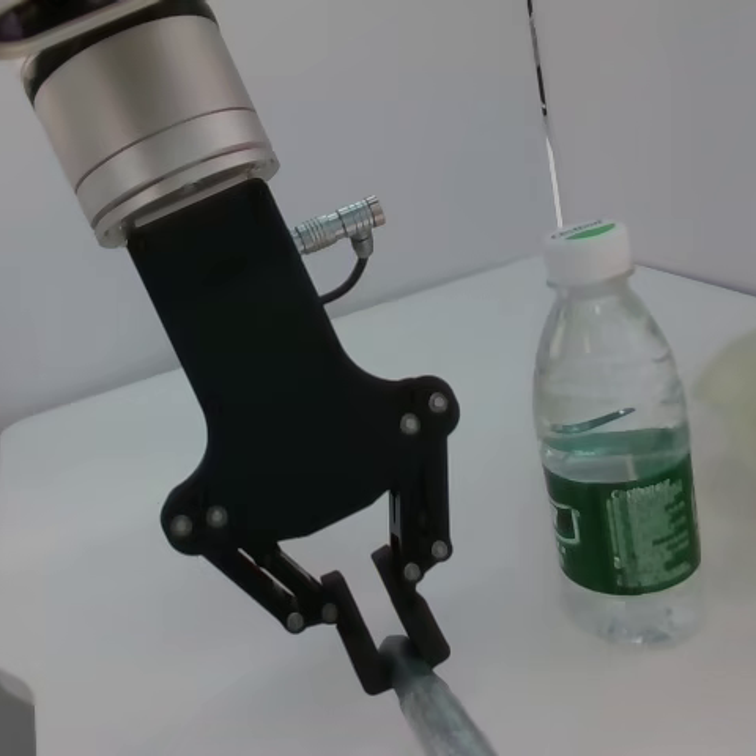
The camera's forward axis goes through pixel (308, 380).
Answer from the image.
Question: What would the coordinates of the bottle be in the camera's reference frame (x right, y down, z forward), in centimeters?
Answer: [12.0, 3.8, 37.9]

